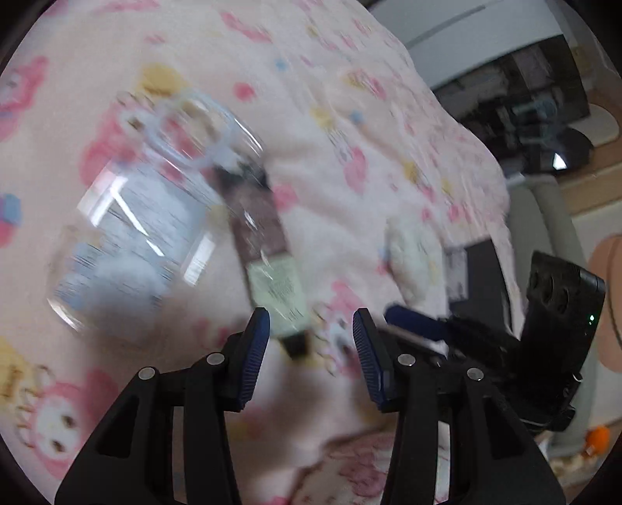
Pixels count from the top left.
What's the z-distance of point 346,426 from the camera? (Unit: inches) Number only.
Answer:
5.7
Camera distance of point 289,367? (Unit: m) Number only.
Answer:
0.137
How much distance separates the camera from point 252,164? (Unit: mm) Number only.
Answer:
150
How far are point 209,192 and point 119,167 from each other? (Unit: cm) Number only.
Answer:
5.5
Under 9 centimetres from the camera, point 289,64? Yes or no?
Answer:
no
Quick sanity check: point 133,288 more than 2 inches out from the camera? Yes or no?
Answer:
yes
